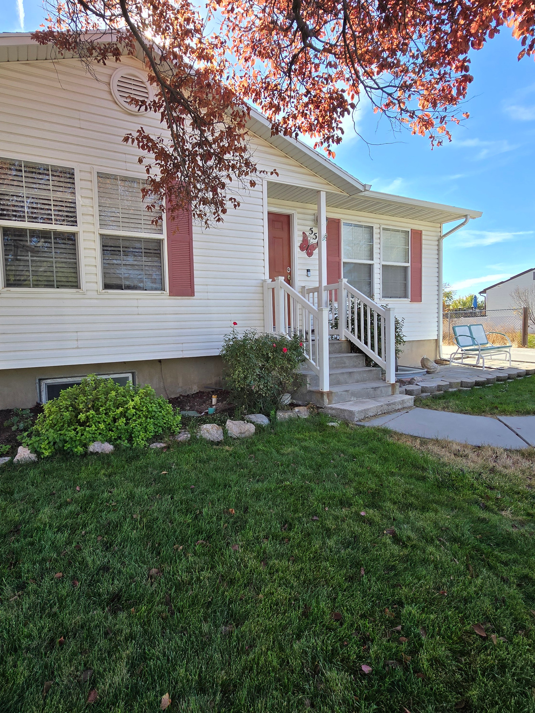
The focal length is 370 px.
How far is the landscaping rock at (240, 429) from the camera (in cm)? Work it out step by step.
Edges: (225, 428), (255, 430)
True size ≈ 32.4 cm
Size in pixels = √((255 - 225)² + (430 - 428)²) = 30 px
Distance from the camera = focal length × true size / size in pixels = 370 × 32.4 / 30 = 399.6 cm
